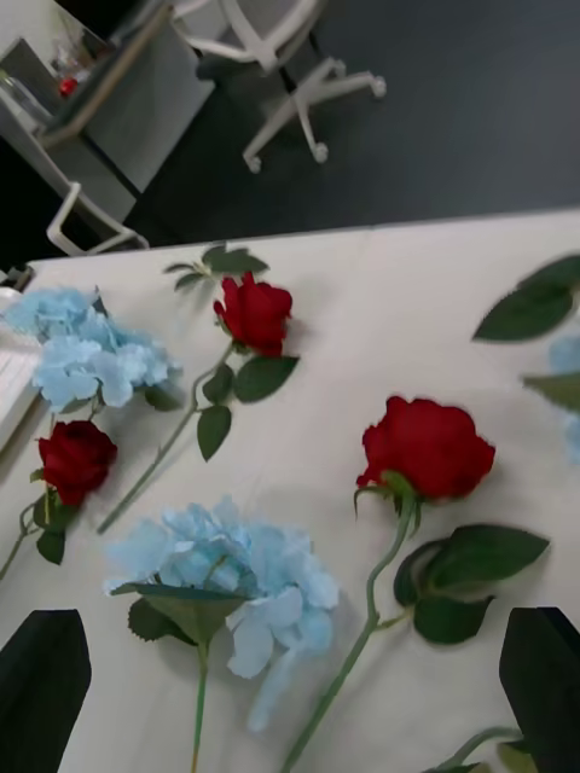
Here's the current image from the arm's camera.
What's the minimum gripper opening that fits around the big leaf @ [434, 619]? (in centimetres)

The true width of the big leaf @ [434, 619] is 2.8 cm.

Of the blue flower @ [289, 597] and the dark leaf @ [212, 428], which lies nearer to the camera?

Checking the blue flower @ [289, 597] against the dark leaf @ [212, 428], the one with less depth is the blue flower.

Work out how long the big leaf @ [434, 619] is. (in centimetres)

Based on the photo, the length of the big leaf @ [434, 619] is estimated at 4.1 cm.

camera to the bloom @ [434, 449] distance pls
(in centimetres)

The bloom @ [434, 449] sits 29.4 cm from the camera.

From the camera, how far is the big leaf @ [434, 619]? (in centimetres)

The big leaf @ [434, 619] has a depth from the camera of 29.0 cm.

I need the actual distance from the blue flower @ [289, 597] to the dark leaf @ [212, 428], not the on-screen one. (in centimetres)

In the real scene, the blue flower @ [289, 597] and the dark leaf @ [212, 428] are separated by 22.1 cm, point to point.

